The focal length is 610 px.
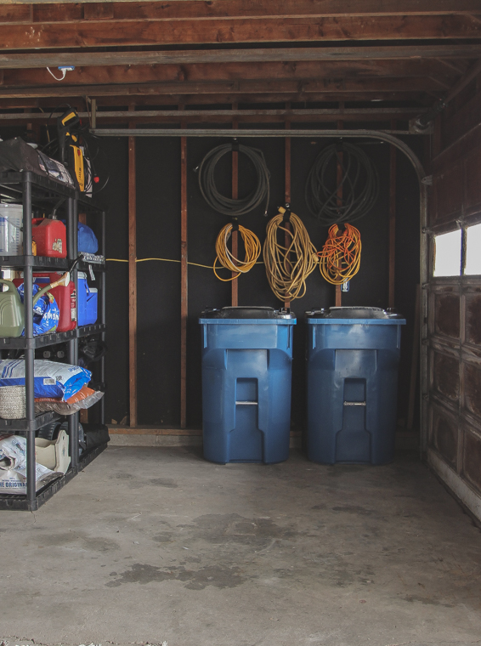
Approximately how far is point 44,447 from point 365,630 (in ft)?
7.91

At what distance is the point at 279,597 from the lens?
251 cm

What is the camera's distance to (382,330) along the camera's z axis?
4.36 meters

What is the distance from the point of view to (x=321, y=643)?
7.21 ft

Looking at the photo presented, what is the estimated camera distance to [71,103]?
16.0 ft

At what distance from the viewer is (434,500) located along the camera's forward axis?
3756 millimetres

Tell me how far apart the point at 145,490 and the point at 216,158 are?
8.44 ft

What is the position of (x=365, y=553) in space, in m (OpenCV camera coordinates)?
(0.60, 1.11, 2.96)

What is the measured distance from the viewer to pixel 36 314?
3.66m

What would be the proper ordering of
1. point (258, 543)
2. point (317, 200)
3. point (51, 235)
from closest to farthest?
point (258, 543) < point (51, 235) < point (317, 200)

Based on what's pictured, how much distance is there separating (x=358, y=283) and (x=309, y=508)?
210cm

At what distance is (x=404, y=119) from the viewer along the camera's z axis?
4.89m

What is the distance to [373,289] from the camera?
16.5 ft

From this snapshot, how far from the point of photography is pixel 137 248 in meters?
5.10

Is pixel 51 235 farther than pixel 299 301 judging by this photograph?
No

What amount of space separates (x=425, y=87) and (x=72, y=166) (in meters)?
2.57

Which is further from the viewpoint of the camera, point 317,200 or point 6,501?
point 317,200

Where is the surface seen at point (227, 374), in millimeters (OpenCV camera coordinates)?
(-95, 367, 4377)

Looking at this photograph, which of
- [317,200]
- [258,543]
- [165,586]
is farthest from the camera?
[317,200]

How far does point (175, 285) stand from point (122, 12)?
7.67ft

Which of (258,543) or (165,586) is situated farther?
(258,543)

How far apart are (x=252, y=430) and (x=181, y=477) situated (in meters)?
0.63

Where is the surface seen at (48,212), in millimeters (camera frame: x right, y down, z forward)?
(-1411, -810, 4472)
